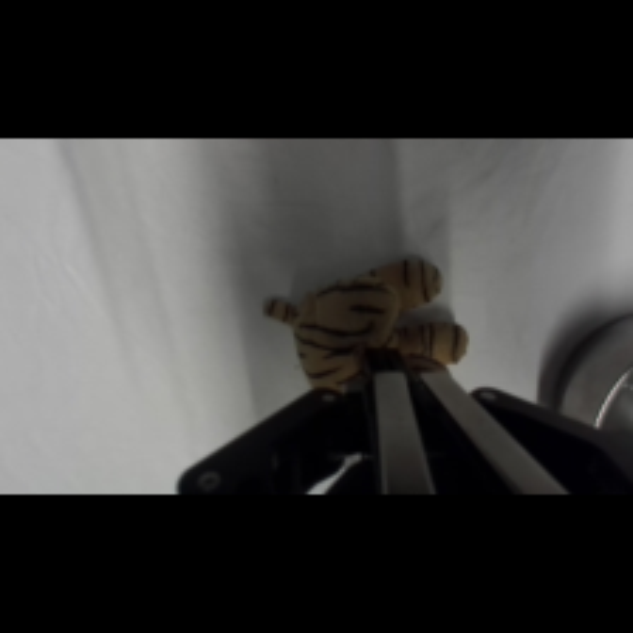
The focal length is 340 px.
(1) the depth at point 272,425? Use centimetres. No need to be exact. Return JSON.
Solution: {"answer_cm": 10}
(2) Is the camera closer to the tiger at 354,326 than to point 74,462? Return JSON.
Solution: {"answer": true}
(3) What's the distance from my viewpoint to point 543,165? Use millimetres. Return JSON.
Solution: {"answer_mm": 205}
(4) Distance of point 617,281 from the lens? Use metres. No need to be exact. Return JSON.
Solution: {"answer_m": 0.23}
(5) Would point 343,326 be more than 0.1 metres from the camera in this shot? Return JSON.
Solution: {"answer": true}
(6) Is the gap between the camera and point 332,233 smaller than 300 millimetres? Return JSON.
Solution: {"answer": true}
